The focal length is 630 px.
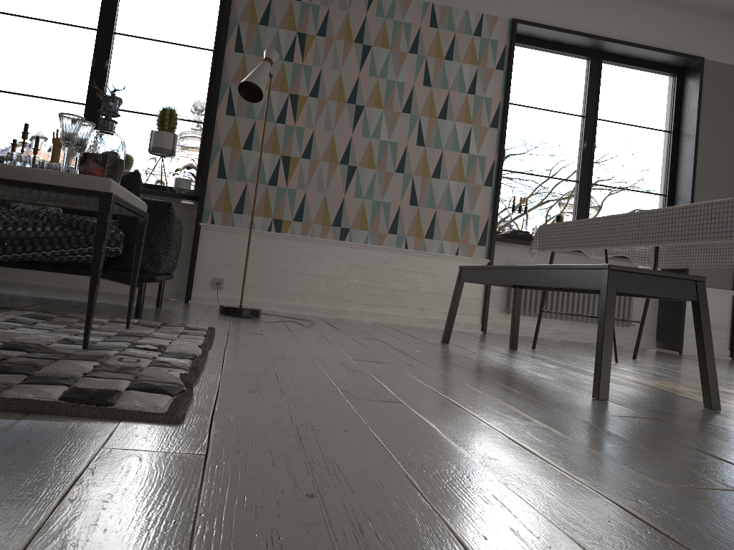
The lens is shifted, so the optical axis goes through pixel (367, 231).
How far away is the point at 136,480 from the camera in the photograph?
2.77ft

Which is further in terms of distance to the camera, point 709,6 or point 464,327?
point 709,6

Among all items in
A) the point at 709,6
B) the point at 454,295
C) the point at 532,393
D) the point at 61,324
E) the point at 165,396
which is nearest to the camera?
the point at 165,396

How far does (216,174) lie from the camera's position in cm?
476

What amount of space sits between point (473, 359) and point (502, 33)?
330 cm

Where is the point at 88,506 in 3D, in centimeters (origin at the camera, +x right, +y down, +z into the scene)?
(-32, 32, 74)

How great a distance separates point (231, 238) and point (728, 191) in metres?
4.33

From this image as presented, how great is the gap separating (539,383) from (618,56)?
432cm

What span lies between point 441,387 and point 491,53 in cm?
390

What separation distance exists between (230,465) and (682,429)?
4.36ft

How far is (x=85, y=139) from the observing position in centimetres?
218

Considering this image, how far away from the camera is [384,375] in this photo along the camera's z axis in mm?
2091

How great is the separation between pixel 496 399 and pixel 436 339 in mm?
2009

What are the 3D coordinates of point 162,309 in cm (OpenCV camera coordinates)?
(-120, 46, 371)

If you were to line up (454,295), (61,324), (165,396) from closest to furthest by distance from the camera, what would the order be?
1. (165,396)
2. (61,324)
3. (454,295)

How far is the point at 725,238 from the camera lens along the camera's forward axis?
2457 mm

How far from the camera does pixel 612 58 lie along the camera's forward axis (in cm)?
570

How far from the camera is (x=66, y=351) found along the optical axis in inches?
66.0

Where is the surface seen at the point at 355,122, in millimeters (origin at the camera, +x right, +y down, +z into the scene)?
(-88, -859, 4996)

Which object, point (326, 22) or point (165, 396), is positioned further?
point (326, 22)

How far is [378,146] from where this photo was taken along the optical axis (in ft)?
16.5

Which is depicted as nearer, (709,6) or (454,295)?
(454,295)

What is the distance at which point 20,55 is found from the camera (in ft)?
110
